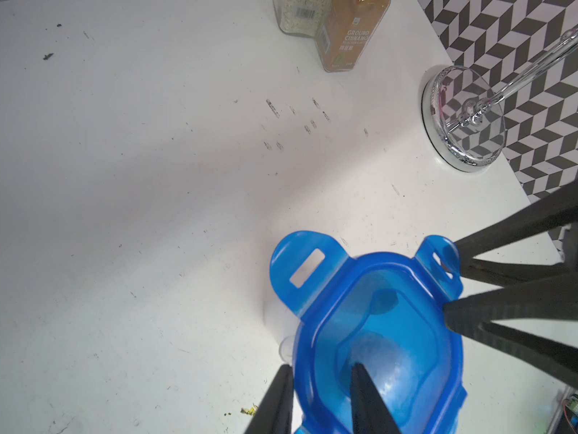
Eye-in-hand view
760 mm: is the point at column 396, row 121 farther than that from the camera?
[a] Yes [b] No
Answer: b
Camera distance of the point at column 145, row 57?
[a] 251 mm [b] 123 mm
Answer: a
Can you estimate how far the point at column 198, row 36 is from the point at column 145, row 57?
[a] 6 mm [b] 58 mm [c] 28 mm [d] 13 mm
Answer: b
the depth at the point at column 126, row 85?
[a] 373 mm [b] 890 mm [c] 241 mm [d] 576 mm
Answer: c
Is the point at column 407, row 176 at less than 600 mm from the camera?
[a] Yes [b] No
Answer: a
Give me the direct distance from the point at column 128, row 214 to the point at column 396, row 121.
[a] 135 mm [b] 209 mm [c] 324 mm [d] 87 mm
Answer: c
